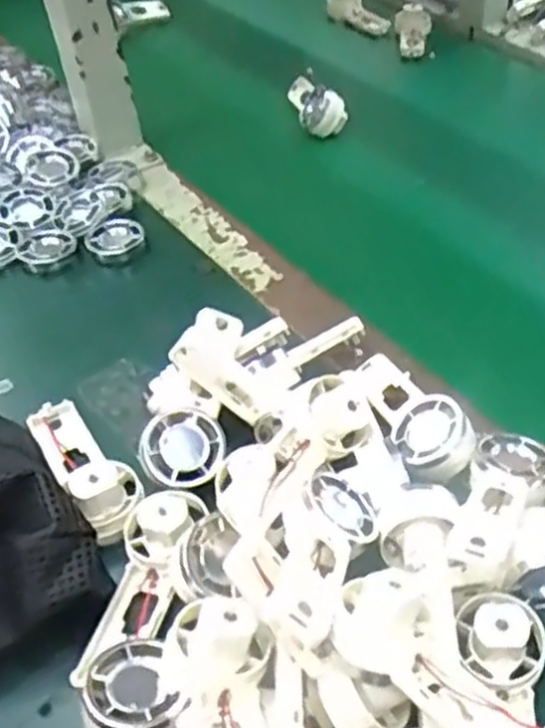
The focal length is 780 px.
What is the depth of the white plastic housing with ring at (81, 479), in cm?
40.0
